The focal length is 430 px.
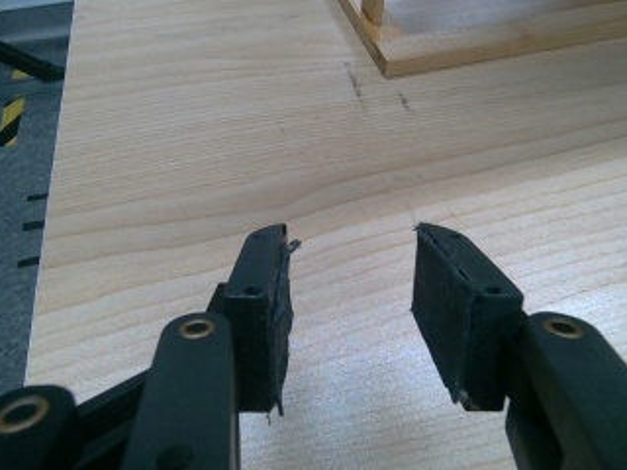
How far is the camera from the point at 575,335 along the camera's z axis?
0.222ft

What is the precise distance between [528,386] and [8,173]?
4.308ft

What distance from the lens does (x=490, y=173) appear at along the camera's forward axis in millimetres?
190

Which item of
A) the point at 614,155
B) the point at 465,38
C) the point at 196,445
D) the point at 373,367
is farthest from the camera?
the point at 465,38

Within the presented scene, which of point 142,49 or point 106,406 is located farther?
point 142,49

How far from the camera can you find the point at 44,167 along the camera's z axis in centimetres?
108.4

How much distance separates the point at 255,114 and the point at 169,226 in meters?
0.075

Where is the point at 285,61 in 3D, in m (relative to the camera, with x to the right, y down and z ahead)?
(-0.016, -0.097, 0.239)

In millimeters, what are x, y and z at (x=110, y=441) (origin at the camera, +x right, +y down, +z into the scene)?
(-30, 31, 63)

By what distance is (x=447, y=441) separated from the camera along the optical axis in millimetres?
129

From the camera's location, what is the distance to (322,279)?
161mm

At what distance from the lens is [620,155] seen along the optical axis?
7.70 inches

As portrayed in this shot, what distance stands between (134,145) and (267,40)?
105mm

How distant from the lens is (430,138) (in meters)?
0.203

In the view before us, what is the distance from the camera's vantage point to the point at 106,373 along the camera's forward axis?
0.466ft

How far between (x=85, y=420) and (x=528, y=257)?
157 millimetres

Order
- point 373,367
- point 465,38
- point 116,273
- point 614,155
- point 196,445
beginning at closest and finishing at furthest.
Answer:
point 196,445 < point 373,367 < point 116,273 < point 614,155 < point 465,38

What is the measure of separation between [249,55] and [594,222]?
7.58 inches

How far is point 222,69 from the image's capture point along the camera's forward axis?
236mm

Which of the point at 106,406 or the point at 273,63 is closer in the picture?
the point at 106,406

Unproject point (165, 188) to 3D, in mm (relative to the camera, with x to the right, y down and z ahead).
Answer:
(-66, -20, 188)

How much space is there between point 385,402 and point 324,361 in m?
0.023

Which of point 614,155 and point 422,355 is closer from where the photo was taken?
point 422,355
